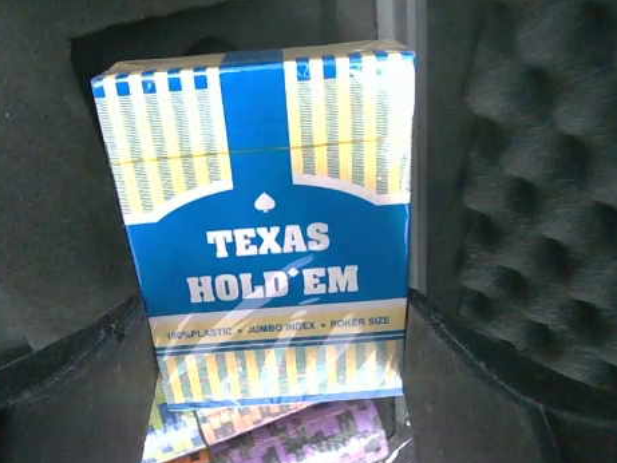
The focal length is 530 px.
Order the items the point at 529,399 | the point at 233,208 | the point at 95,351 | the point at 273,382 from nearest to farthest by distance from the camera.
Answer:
the point at 529,399
the point at 95,351
the point at 233,208
the point at 273,382

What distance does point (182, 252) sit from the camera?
0.118 meters

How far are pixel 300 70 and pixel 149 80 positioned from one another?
3.0 cm

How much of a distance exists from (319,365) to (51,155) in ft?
0.280

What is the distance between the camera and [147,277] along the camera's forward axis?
12.1 cm

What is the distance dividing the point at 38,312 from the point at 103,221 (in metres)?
0.035

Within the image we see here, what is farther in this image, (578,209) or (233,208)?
(578,209)

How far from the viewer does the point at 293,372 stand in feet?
0.444

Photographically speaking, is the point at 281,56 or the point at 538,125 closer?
the point at 281,56

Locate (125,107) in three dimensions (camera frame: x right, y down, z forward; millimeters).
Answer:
(-37, -25, 104)

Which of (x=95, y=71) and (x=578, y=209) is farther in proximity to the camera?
(x=578, y=209)

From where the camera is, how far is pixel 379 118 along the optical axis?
107mm

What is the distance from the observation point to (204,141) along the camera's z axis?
0.108 m

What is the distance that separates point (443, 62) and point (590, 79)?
0.037 m

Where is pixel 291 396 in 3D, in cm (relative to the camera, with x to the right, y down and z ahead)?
(-0.5, 4.4, 13.9)

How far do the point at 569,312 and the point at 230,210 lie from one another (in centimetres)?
10.9

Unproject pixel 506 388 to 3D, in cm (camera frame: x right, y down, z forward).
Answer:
(2.9, 2.3, 7.8)

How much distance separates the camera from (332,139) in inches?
4.26

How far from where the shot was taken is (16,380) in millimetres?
79

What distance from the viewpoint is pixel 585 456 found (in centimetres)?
5.5

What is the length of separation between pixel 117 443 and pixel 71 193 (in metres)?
0.065

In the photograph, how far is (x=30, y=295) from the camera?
143 mm

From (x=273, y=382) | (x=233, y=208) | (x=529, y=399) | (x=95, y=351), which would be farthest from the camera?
(x=273, y=382)
